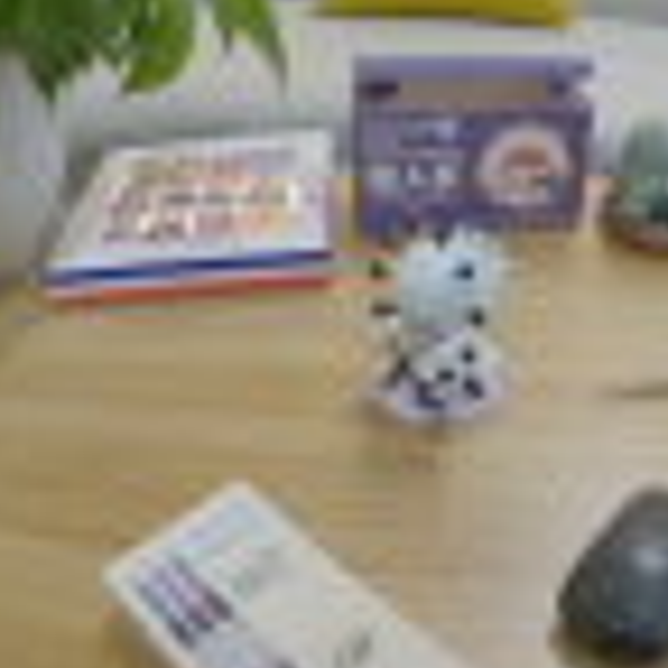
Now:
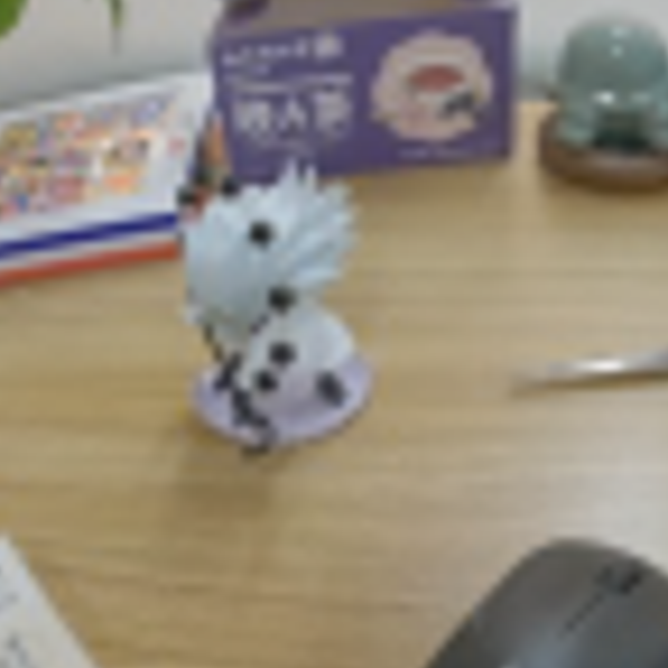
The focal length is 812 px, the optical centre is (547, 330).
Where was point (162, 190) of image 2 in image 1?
[309, 230]
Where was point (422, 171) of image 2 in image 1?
[511, 231]
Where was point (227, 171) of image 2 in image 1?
[355, 219]
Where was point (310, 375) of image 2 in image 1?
[464, 377]
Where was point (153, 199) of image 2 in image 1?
[302, 237]
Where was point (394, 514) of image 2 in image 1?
[529, 474]
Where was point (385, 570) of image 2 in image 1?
[528, 510]
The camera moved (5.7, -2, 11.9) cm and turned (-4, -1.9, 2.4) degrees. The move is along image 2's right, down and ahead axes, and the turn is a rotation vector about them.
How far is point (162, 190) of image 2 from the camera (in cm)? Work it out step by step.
In image 1: (309, 230)
Lens distortion: too large to triangulate
Depth by eye ~ 37.5 cm
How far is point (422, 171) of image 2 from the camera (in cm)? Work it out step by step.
In image 1: (511, 231)
Lens distortion: small
Corrected for the turn = (511, 231) rotated by (4, 1.9, -2.4) degrees = (532, 174)
Disparity in x = 532 - 422 = 110 px
Pixels from centre = 532 - 547 = -15 px
Depth = (focal length * move right - pixels from centre * move ahead) / disparity = (812 * 5.7 - (-15) * 11.9) / 110 = (4628.4 - (-178.5)) / 110 = 4806.9 / 110 = 43.7 cm
